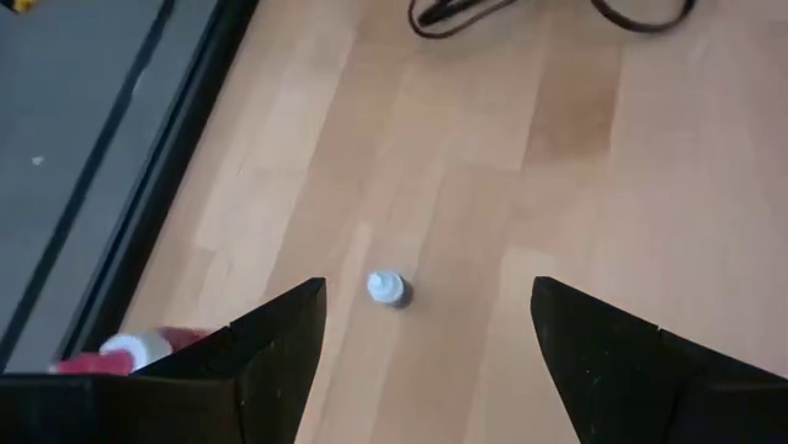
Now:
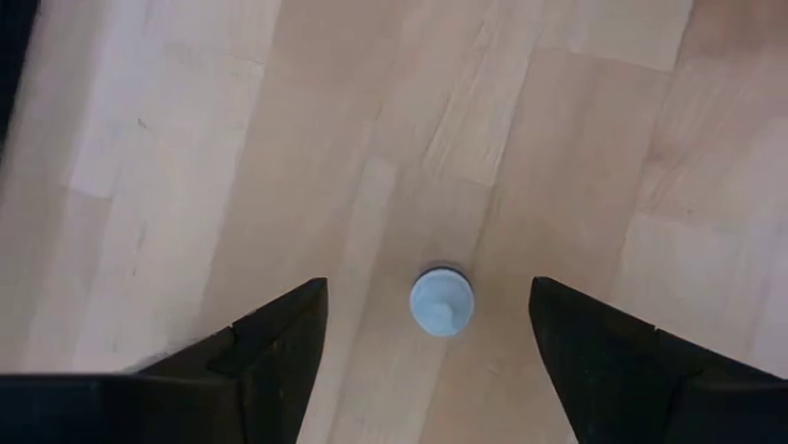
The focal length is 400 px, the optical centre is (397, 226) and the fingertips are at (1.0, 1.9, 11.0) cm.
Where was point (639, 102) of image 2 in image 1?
[504, 188]
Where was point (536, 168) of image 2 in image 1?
[450, 223]
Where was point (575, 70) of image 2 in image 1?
[469, 173]
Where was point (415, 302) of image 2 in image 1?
[369, 283]
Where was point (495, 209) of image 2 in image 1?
[428, 244]
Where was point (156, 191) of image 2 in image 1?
[241, 245]
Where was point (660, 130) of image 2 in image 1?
[516, 201]
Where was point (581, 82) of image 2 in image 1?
[472, 178]
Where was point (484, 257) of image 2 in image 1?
[422, 273]
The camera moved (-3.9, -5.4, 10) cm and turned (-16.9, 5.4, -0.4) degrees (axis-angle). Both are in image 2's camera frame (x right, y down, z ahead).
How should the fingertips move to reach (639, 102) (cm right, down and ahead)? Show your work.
In image 1: (504, 188)
Lens distortion: small
Corrected for the turn = (504, 188) rotated by (16.9, -5.4, 0.4) degrees = (471, 65)
Shift in x = 471 - 639 = -168 px
Pixels from centre = 471 - 397 = 74 px
Depth = (focal length * move right - pixels from centre * move ahead) / shift = (400 * (-3.9) - 74 * 10) / (-168) = (-1560 - 740) / (-168) = -2300 / (-168) = 13.7 cm
Right of the camera = (x - centre x) * depth / focal length = (639 - 397) * 13.7 / 400 = 8.3 cm
Down from the camera = (y - centre y) * depth / focal length = (102 - 226) * 13.7 / 400 = -4.2 cm
Offset = (right, down, depth) - fingertips = (8.3, -4.2, 13.7) - (1.0, 1.9, 11.0) = (7.3, -6.1, 2.7) cm
Would the fingertips close on that exact spot? no
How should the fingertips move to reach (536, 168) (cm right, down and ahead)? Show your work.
In image 1: (450, 223)
Lens distortion: small
Corrected for the turn = (450, 223) rotated by (16.9, -5.4, 0.4) degrees = (414, 102)
Shift in x = 414 - 536 = -122 px
Pixels from centre = 414 - 397 = 17 px
Depth = (focal length * move right - pixels from centre * move ahead) / shift = (400 * (-3.9) - 17 * 10) / (-122) = (-1560 - 170) / (-122) = -1730 / (-122) = 14.2 cm
Right of the camera = (x - centre x) * depth / focal length = (536 - 397) * 14.2 / 400 = 4.9 cm
Down from the camera = (y - centre y) * depth / focal length = (168 - 226) * 14.2 / 400 = -2.1 cm
Offset = (right, down, depth) - fingertips = (4.9, -2.1, 14.2) - (1.0, 1.9, 11.0) = (3.9, -4.0, 3.2) cm
Would the fingertips close on that exact spot? no
